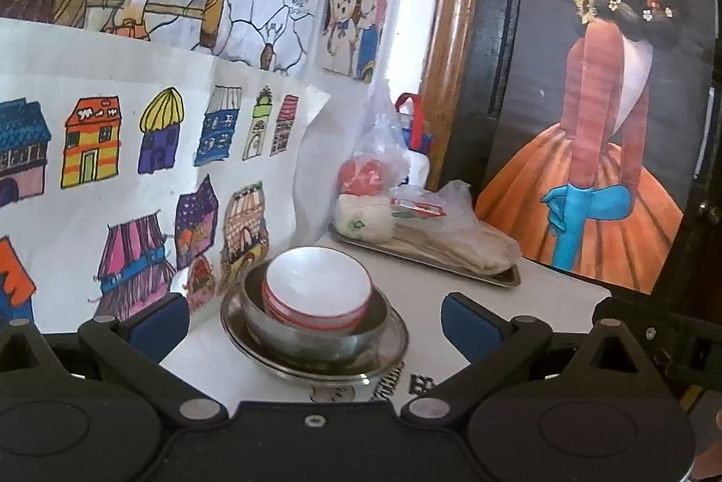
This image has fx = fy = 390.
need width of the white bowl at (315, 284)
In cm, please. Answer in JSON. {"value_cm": 8.8}
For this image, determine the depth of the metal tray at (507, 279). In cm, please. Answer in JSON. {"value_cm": 52.3}
